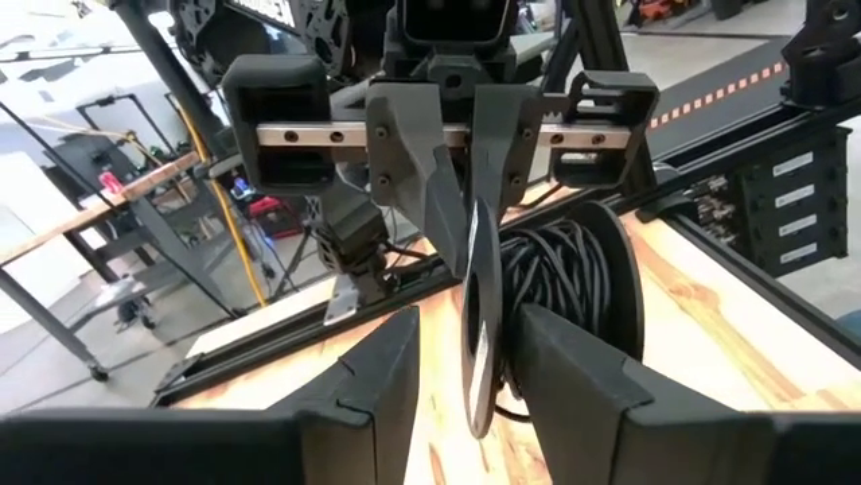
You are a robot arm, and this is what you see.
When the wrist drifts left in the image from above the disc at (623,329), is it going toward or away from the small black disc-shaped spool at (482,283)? toward
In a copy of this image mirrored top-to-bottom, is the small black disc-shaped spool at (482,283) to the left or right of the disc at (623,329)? left
